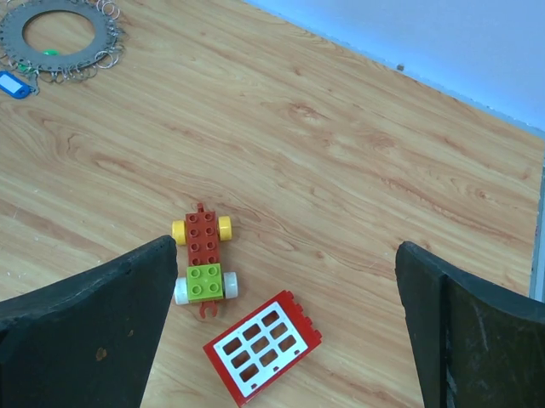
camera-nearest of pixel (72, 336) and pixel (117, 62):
Pixel (72, 336).
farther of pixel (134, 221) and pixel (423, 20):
Pixel (423, 20).
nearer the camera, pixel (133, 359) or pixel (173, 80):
Pixel (133, 359).
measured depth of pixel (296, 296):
40.4 cm.
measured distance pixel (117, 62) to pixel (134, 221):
23.5 cm.
